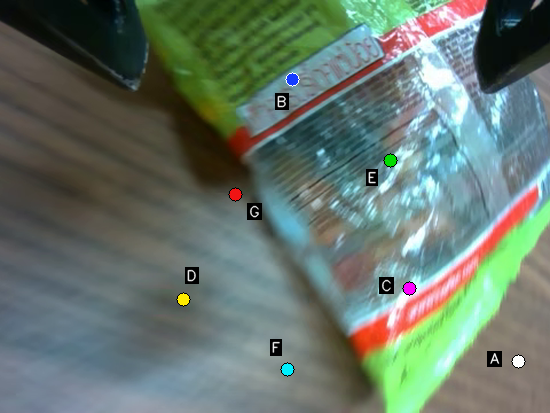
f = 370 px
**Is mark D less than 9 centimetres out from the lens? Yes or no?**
no

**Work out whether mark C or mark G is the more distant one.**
mark G

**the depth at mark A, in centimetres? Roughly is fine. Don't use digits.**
sixteen centimetres

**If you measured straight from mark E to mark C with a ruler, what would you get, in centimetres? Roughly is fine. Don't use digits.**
four centimetres

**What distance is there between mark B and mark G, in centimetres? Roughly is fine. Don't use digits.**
five centimetres

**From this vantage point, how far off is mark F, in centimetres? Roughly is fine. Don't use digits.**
thirteen centimetres

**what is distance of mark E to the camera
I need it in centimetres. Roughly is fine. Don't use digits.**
twelve centimetres

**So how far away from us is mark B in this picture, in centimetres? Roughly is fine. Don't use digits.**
twelve centimetres

